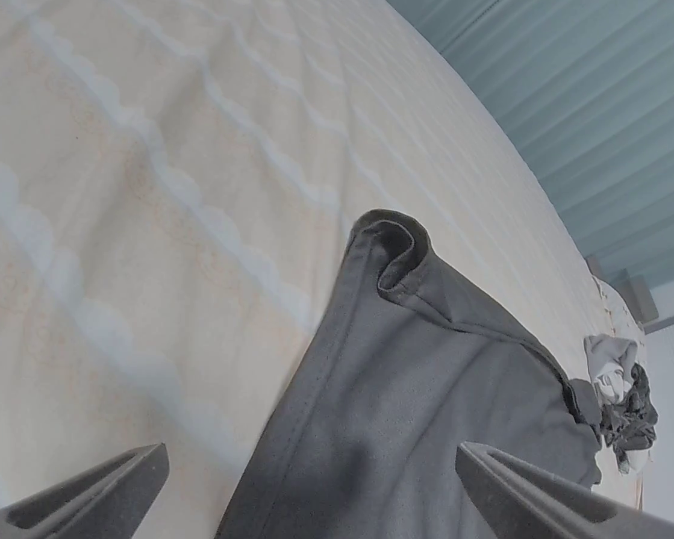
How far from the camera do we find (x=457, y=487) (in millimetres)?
169

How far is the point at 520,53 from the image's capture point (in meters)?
1.163

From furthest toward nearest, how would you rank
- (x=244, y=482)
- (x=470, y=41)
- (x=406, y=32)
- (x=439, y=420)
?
(x=470, y=41), (x=406, y=32), (x=439, y=420), (x=244, y=482)

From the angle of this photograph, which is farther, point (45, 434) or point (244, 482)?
point (244, 482)

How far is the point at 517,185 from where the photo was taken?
0.760m

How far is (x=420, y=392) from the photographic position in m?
0.182

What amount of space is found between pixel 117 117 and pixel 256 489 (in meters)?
0.195

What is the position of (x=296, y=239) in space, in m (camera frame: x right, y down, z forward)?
(-0.024, -0.018, 0.184)

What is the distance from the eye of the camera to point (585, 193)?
4.470 ft

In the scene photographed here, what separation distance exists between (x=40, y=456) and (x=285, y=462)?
94 mm

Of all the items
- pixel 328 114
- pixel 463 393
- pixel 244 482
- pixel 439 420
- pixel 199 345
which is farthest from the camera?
pixel 328 114

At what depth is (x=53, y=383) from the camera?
3.13 inches

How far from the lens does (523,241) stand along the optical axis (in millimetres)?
533

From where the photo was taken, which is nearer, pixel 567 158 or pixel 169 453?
pixel 169 453

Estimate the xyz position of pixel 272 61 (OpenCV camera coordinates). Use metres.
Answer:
(-0.056, -0.194, 0.259)

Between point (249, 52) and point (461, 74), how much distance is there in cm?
146.7

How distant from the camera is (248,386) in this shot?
0.127 metres

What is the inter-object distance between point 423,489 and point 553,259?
0.750m

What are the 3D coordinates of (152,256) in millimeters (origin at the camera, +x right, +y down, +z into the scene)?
(-82, -7, 126)

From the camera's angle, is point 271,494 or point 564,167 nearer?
point 271,494

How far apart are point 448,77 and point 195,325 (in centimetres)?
107.0

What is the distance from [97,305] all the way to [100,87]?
0.437 feet

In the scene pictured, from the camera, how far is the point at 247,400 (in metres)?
0.124
